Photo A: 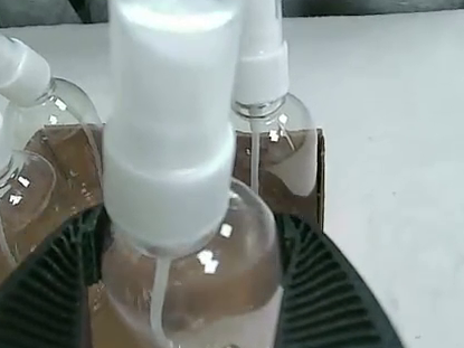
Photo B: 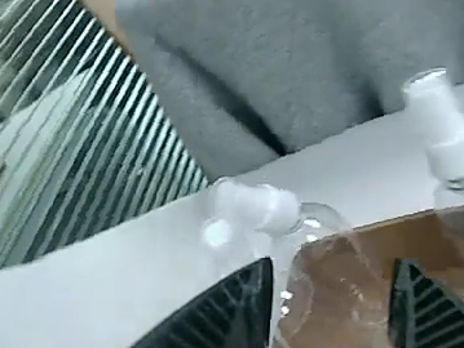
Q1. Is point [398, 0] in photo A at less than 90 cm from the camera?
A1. yes

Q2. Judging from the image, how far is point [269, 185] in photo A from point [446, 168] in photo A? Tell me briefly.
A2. They're about 12.1 cm apart.

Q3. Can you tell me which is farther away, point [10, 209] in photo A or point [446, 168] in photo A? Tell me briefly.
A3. Farther: point [446, 168] in photo A

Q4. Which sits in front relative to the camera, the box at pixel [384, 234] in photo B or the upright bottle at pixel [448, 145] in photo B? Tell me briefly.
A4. The upright bottle is the nearer one.

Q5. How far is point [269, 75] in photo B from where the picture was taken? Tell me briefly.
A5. Roughly 52.3 cm from the viewpoint.

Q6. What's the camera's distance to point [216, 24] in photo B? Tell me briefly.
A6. I'd estimate 50.2 cm.

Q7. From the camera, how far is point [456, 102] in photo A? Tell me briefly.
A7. Its depth is about 31.7 cm.

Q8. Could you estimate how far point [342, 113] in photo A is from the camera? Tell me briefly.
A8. It's roughly 31.9 cm from the lens.

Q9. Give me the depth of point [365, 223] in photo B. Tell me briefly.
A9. Roughly 41.5 cm.

